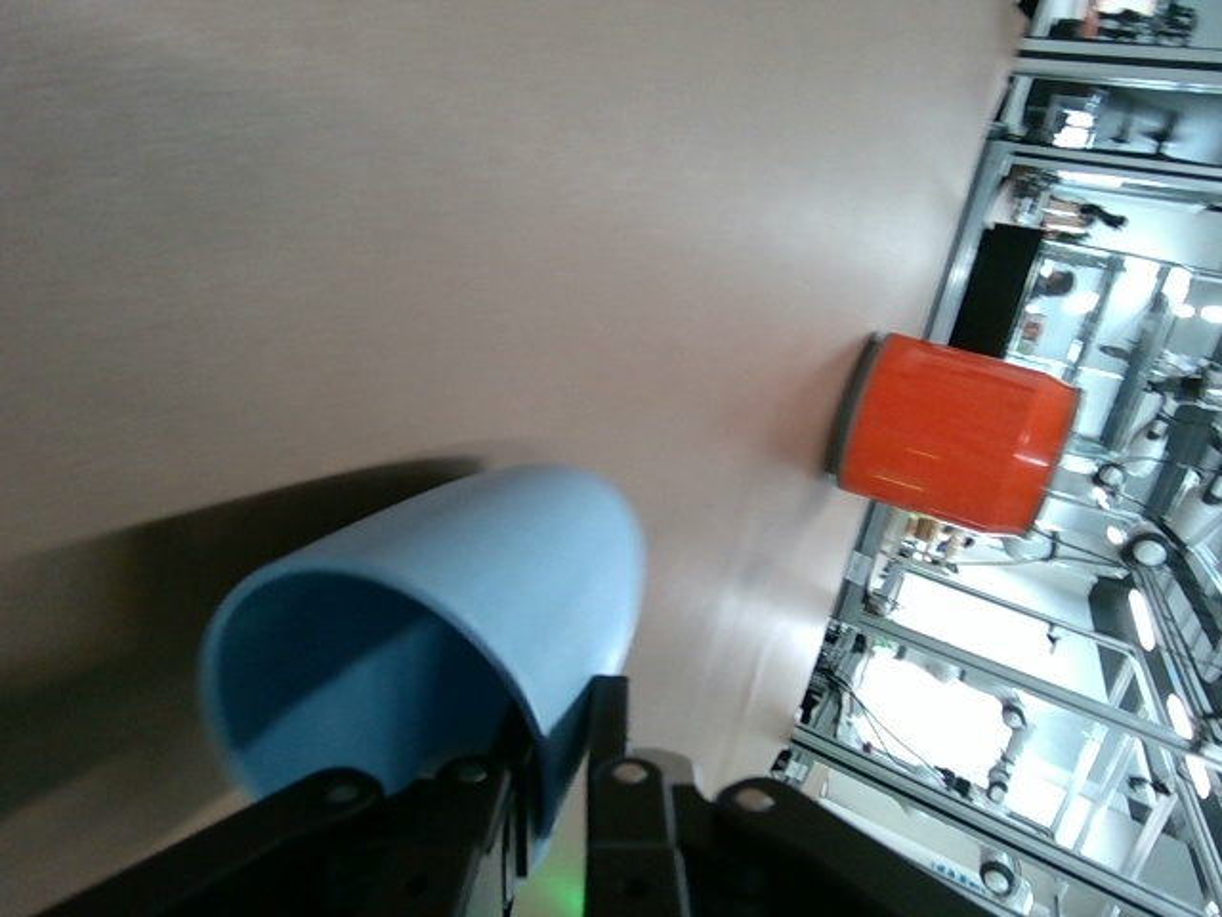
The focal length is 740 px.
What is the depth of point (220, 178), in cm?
12.9
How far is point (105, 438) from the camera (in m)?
0.125
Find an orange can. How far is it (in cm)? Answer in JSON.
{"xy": [951, 434], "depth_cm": 71.4}
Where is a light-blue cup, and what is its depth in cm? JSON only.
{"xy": [375, 650], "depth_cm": 18.6}
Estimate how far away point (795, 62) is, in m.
0.353
